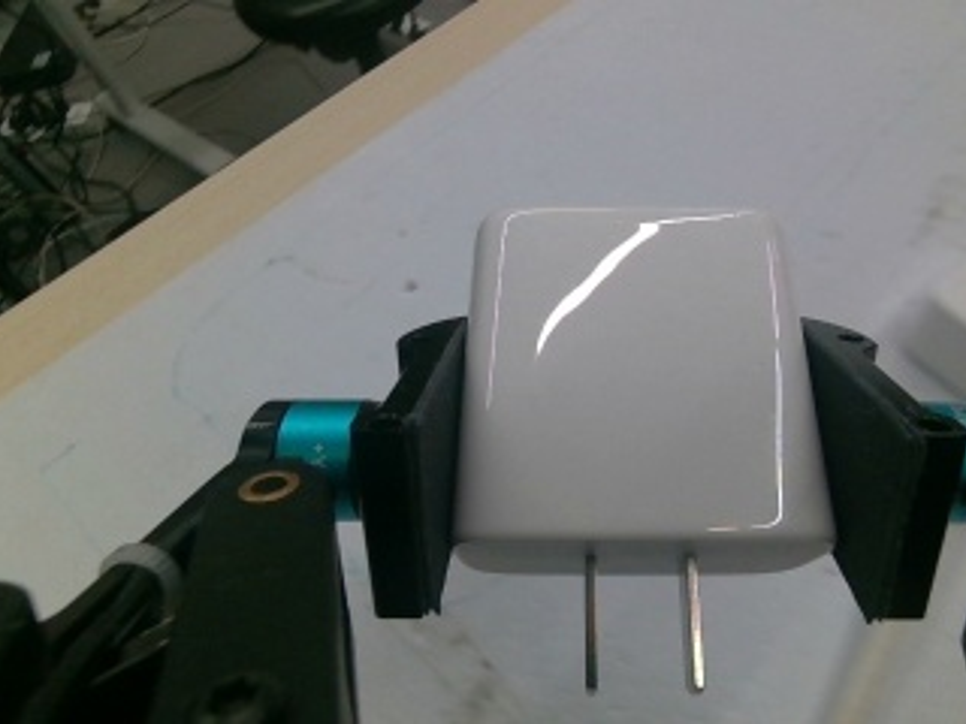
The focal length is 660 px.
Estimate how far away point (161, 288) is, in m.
0.290
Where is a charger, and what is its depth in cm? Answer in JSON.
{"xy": [644, 460], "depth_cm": 8.7}
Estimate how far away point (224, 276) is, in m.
0.288
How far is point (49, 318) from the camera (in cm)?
29.9
